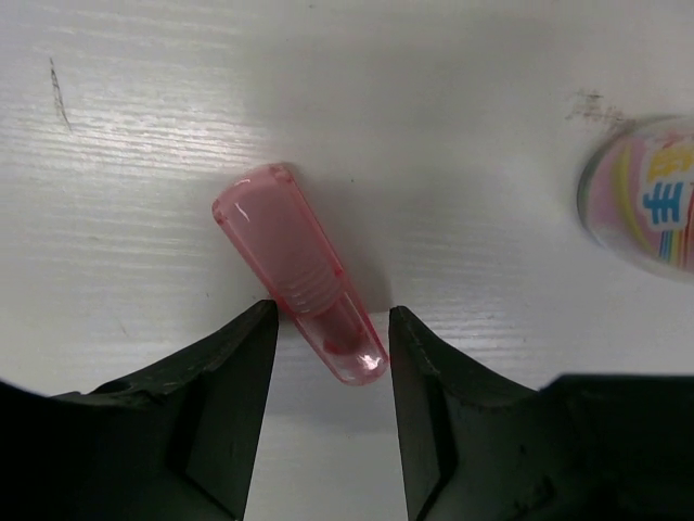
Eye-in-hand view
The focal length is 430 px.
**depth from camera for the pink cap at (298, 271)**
It's about 139 mm away.

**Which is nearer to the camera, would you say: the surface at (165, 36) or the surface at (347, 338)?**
The surface at (165, 36) is nearer.

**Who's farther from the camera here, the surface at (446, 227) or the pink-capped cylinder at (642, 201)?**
I think the surface at (446, 227).

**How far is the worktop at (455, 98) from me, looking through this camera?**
It's roughly 136 mm from the lens.

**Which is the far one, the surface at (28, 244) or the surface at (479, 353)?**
the surface at (479, 353)

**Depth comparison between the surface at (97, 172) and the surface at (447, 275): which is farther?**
Probably the surface at (447, 275).

